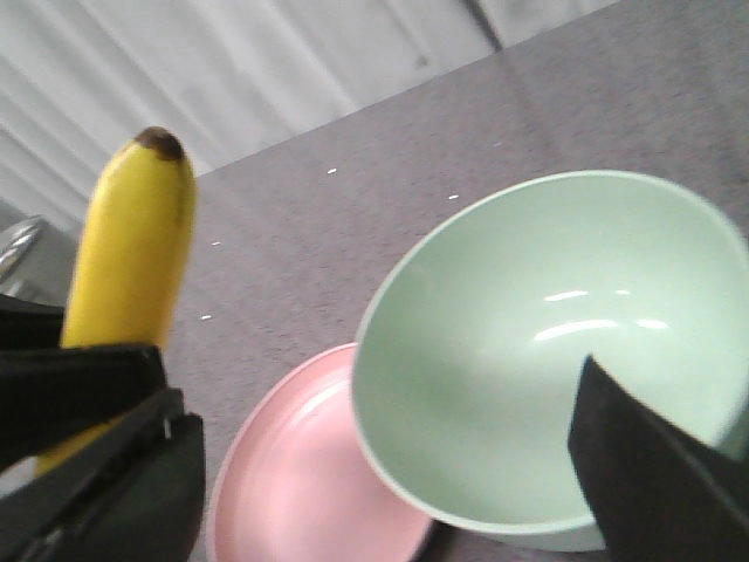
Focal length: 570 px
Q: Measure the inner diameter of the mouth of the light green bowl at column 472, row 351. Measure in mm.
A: About 187 millimetres
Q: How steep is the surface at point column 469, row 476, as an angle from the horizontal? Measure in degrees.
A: About 55 degrees
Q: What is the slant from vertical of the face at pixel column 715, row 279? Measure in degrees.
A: About 14 degrees
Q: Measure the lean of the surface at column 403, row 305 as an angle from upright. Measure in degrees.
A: About 18 degrees
